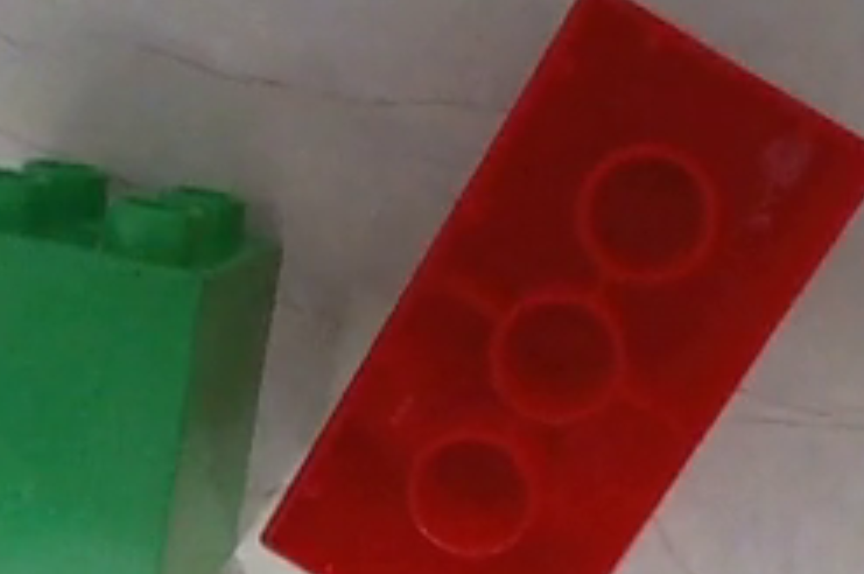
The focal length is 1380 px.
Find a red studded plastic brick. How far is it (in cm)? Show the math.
Position in the image: (659, 201)
Edge pixels: (426, 256), (706, 430)
Span in the image = sqrt((706 - 426)**2 + (430 - 256)**2) = 330 px
Physical span ~ 3.1 cm
Distance = focal length * physical span / span in the image = 1380 * 3.1 / 330 = 13.0 cm
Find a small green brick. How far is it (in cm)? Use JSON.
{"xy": [68, 327], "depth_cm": 13.0}
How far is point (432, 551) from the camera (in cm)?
13.8
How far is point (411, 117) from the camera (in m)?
0.15
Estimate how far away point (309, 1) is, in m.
0.15
